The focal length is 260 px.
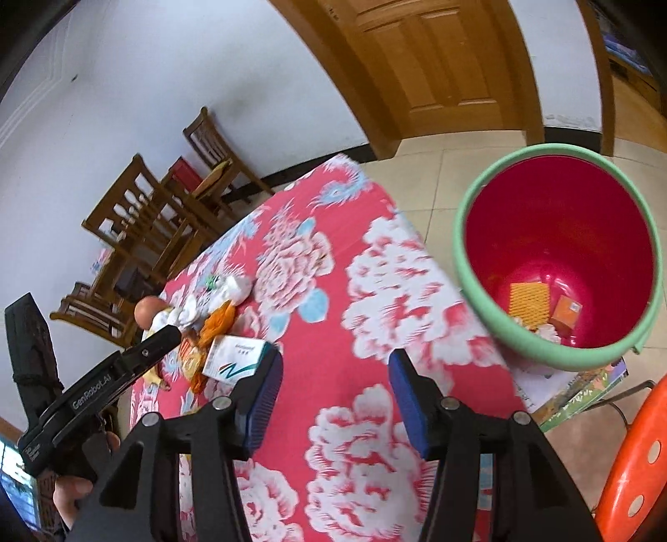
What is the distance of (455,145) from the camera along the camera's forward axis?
43.80 inches

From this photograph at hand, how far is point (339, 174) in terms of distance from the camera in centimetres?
36.2

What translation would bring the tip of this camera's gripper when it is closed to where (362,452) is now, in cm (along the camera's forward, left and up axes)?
(1.5, -1.8, -7.1)

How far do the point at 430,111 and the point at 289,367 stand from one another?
1.53 meters

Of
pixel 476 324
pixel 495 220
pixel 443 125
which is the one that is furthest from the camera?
pixel 443 125

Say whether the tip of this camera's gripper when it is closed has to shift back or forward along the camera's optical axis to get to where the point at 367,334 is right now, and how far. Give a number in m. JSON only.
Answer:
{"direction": "forward", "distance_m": 0.064}

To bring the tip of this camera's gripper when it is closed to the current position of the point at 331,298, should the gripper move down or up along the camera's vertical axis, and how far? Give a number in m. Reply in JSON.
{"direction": "up", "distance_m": 0.029}

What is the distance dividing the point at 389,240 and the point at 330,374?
131 millimetres

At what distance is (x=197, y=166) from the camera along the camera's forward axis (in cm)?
189.3

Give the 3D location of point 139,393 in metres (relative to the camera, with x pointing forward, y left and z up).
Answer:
(0.348, 0.364, -0.194)

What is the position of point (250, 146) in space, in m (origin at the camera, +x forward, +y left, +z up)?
(1.617, 0.621, 1.060)

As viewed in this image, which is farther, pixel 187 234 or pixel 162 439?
pixel 187 234

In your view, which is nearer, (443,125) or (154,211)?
(154,211)

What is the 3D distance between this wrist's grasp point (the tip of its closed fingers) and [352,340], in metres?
0.07

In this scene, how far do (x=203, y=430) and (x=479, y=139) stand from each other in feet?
5.03

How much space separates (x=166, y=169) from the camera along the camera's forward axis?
2.15 meters

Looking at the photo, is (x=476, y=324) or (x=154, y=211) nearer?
(x=476, y=324)

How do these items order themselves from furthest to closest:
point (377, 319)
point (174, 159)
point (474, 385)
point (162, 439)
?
point (174, 159) → point (377, 319) → point (474, 385) → point (162, 439)

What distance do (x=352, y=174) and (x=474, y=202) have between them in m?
0.18

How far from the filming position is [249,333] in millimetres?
266

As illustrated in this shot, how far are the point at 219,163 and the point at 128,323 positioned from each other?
1357 millimetres

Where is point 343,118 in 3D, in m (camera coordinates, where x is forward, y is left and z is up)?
(1.212, -0.050, 0.969)

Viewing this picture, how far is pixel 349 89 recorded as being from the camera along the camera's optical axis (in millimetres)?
1009

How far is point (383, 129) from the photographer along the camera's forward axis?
4.066ft

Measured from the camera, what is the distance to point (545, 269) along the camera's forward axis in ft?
1.11

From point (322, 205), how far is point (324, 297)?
0.15m

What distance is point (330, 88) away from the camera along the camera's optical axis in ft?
3.44
